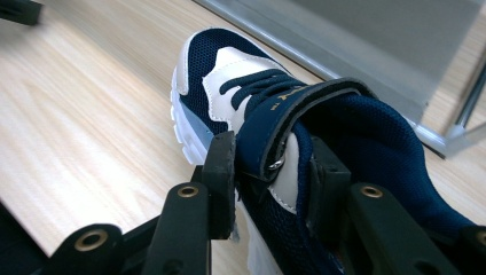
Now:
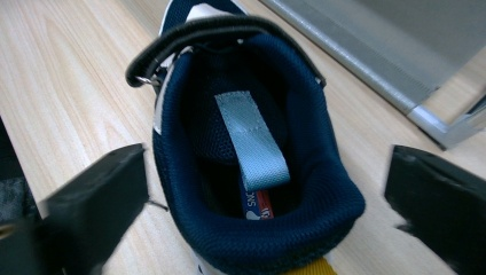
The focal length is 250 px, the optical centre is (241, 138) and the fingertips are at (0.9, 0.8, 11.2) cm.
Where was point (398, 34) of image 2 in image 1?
[384, 57]
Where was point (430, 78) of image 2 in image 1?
[419, 95]
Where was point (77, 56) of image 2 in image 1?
[78, 123]
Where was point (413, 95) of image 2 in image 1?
[411, 114]
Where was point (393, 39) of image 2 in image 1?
[382, 62]
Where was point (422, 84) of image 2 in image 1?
[415, 102]
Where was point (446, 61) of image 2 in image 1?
[427, 77]
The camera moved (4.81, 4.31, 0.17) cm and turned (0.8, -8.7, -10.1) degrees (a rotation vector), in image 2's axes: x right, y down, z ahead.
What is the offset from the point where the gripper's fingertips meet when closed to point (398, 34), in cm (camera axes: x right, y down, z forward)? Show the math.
Match in image 1: (384, 57)
Lens distortion: small
Corrected for the turn = (384, 57) rotated by (-0.8, 8.7, 10.1) degrees = (452, 85)
Parallax in x = 452 - 398 = 54 px
Pixels from centre = 452 - 241 = 211 px
Depth = (focal length · move right - pixels from centre · move ahead) / parallax = (250 · 4.81 - 211 · 0.17) / 54 = (1202.5 - 35.87) / 54 = 1166.63 / 54 = 21.6 cm
Right of the camera = (x - centre x) · depth / focal length = (398 - 241) · 21.6 / 250 = 13.6 cm
Down from the camera = (y - centre y) · depth / focal length = (34 - 138) · 21.6 / 250 = -9.0 cm
Offset = (right, down, depth) - fingertips = (13.6, -9.0, 21.6) - (0.9, 0.8, 11.2) = (12.7, -9.8, 10.4) cm
Between the fingers? no
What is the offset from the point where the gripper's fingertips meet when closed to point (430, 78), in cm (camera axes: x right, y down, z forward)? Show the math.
Match in image 1: (419, 95)
Lens distortion: small
Corrected for the turn = (419, 95) rotated by (-0.8, 8.7, 10.1) degrees = (489, 133)
Parallax in x = 489 - 430 = 59 px
Pixels from centre = 489 - 241 = 248 px
Depth = (focal length · move right - pixels from centre · move ahead) / parallax = (250 · 4.81 - 248 · 0.17) / 59 = (1202.5 - 42.16) / 59 = 1160.34 / 59 = 19.7 cm
Right of the camera ≈ 15.1 cm
Down from the camera ≈ -4.8 cm
Offset = (right, down, depth) - fingertips = (15.1, -4.8, 19.7) - (0.9, 0.8, 11.2) = (14.2, -5.6, 8.5) cm
Between the fingers? no
